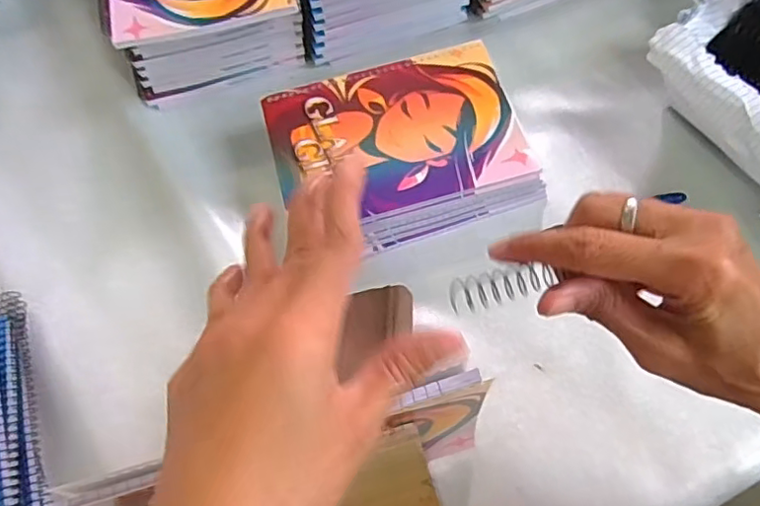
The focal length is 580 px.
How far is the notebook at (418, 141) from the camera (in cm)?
47.5
